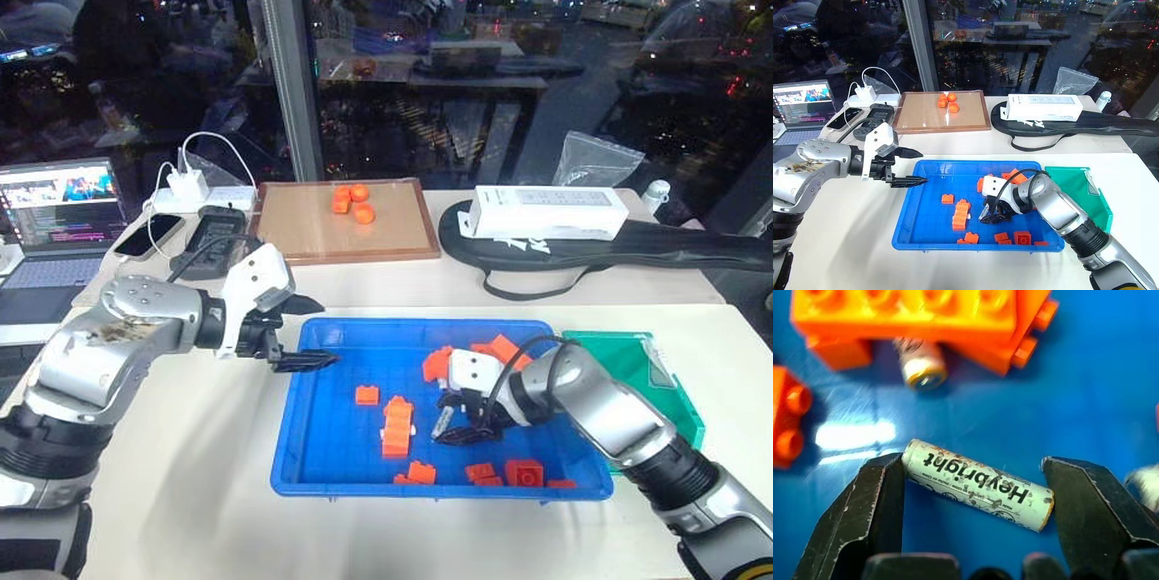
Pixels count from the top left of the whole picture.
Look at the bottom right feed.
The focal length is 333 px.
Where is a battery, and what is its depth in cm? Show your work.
Pixel: (978, 485)
Opposite edges: (901, 457), (1050, 513)
Size in pixels = sqrt((1050 - 901)**2 + (513 - 457)**2) = 159 px
Physical size ~ 4.8 cm
Depth = focal length * physical size / size in pixels = 333 * 4.8 / 159 = 10.1 cm
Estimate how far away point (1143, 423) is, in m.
0.12
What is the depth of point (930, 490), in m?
0.11
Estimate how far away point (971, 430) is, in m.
0.12
